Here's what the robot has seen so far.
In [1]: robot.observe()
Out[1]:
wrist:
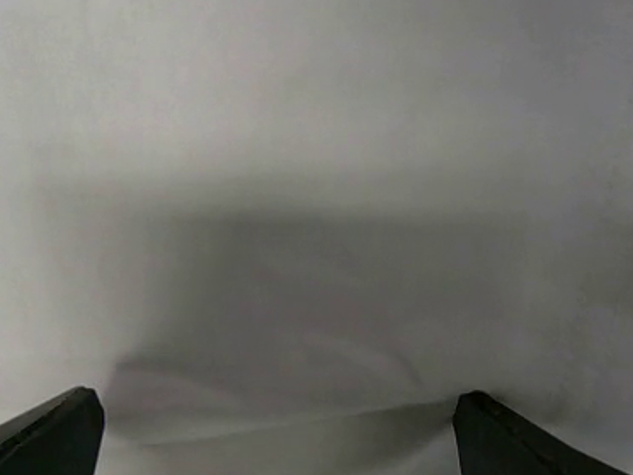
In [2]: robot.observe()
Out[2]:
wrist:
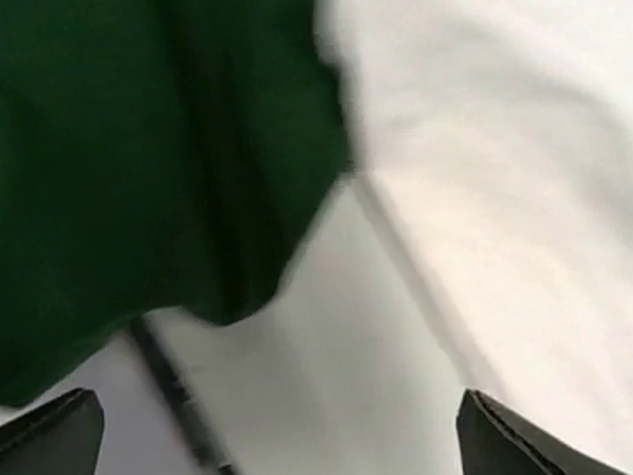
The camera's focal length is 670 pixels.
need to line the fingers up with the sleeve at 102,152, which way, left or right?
left
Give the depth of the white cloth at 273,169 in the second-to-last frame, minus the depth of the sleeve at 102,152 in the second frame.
-6.8 cm
